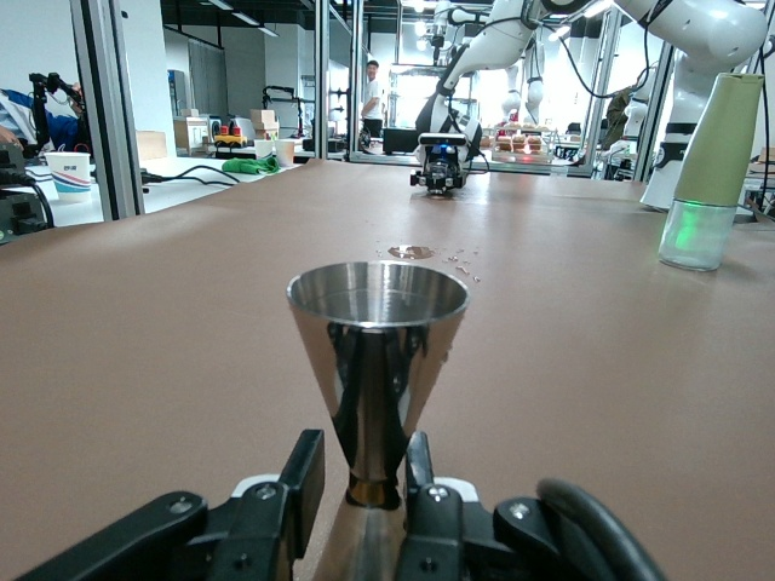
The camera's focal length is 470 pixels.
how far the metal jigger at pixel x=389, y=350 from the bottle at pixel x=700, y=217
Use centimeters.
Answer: 62.6 cm
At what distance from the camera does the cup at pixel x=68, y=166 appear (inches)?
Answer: 33.9 in
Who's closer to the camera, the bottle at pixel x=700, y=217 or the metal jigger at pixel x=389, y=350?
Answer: The metal jigger
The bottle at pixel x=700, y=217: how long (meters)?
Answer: 0.230 m
